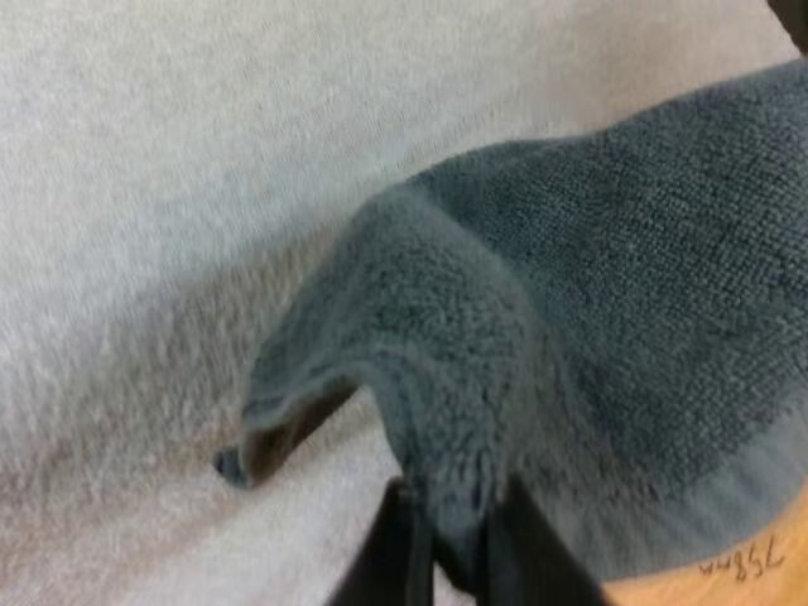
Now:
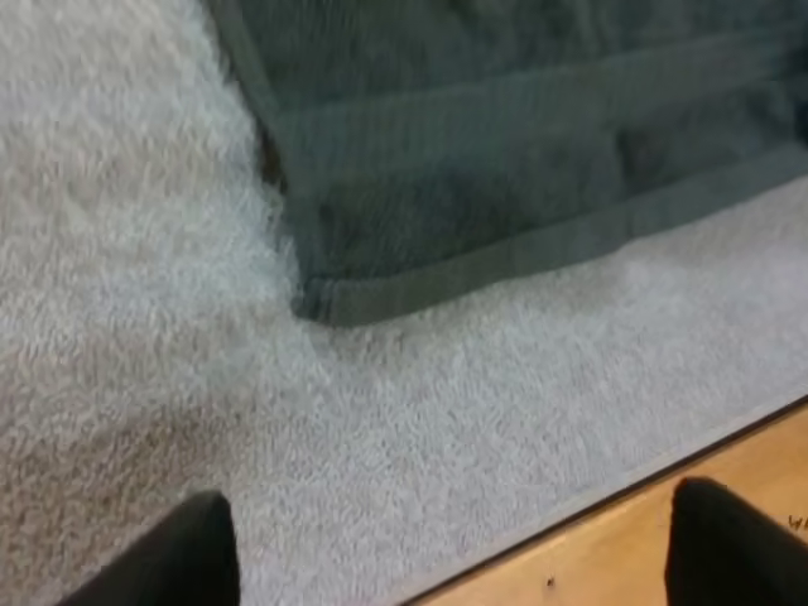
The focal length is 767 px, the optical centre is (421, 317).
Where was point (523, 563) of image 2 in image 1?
out of view
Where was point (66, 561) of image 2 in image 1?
out of view
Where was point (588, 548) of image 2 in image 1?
out of view
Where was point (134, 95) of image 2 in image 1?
[120, 548]
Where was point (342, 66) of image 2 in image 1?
[235, 459]
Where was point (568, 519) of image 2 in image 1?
out of view
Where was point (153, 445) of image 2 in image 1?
out of view
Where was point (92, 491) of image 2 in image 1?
out of view
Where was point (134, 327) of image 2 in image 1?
out of view
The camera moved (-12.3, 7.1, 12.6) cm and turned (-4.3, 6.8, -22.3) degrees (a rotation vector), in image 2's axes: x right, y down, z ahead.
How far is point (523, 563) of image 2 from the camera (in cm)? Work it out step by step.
Same point in image 1: out of view, so can't triangulate
Depth: about 27.3 cm
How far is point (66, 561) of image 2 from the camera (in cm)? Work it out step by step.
Same point in image 1: out of view, so can't triangulate
Depth: about 19.5 cm
